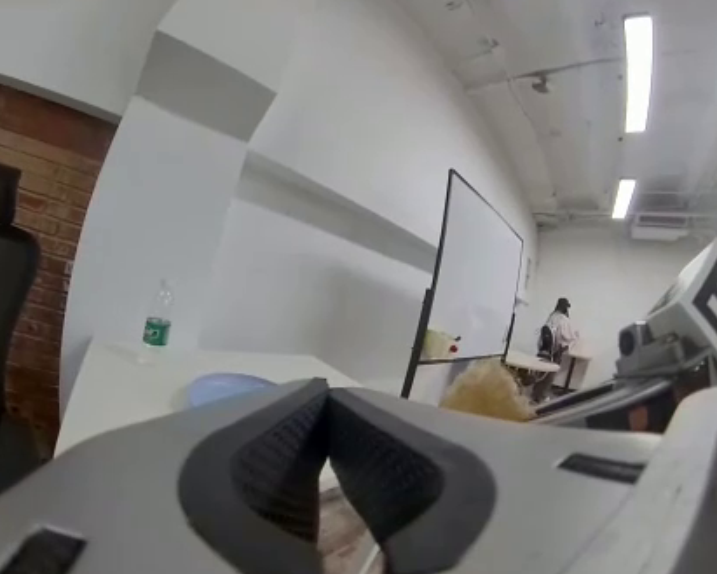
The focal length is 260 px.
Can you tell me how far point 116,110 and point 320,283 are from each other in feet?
3.710

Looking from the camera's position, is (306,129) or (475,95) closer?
(306,129)

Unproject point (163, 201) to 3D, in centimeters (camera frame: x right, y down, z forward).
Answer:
(-57.3, -24.8, 61.3)

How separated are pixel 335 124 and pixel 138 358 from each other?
1.226 m

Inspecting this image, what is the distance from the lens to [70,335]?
464 mm

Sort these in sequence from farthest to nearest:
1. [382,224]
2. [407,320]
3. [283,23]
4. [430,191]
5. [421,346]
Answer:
[407,320] → [430,191] → [382,224] → [421,346] → [283,23]

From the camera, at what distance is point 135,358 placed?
0.533 metres

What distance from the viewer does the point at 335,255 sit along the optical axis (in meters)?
1.385

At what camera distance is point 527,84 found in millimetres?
1869

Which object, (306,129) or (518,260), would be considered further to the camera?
(518,260)

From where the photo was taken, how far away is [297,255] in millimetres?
1206

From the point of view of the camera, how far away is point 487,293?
1.604m

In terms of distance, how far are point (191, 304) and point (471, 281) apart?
134.5cm

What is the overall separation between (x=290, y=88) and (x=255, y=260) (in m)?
0.776

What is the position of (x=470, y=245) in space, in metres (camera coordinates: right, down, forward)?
(0.598, -0.213, 1.369)

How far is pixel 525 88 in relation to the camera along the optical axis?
6.293ft

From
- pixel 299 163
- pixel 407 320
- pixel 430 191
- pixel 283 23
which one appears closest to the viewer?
pixel 283 23

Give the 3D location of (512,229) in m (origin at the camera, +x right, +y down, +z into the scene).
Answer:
(1.157, -0.403, 1.847)

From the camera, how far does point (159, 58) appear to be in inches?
16.58

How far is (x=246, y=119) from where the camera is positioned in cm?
69.1

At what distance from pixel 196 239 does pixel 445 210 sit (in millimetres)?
1055

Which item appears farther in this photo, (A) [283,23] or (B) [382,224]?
(B) [382,224]

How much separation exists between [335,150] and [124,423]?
1226 mm
